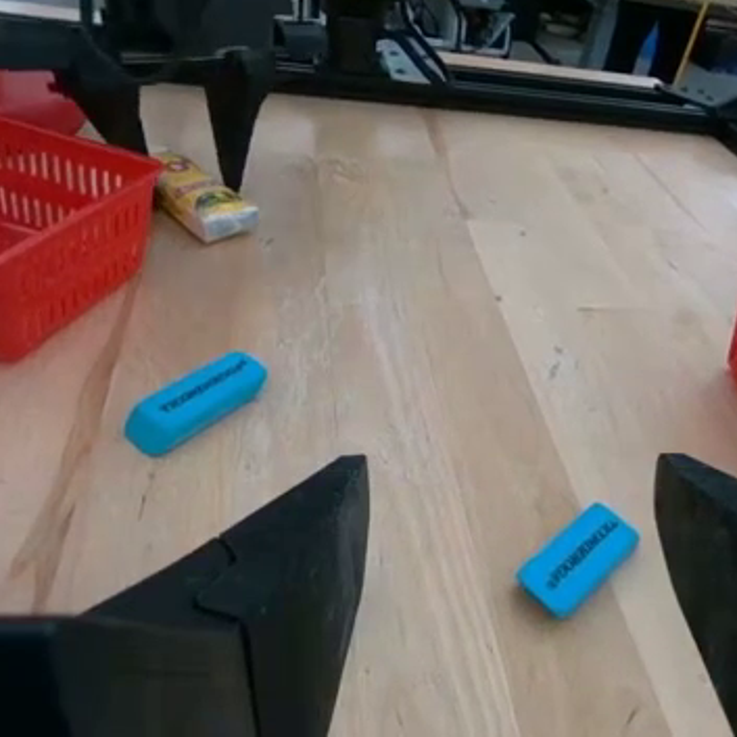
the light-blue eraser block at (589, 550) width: 0.021m.
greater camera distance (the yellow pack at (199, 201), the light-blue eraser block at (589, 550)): The yellow pack.
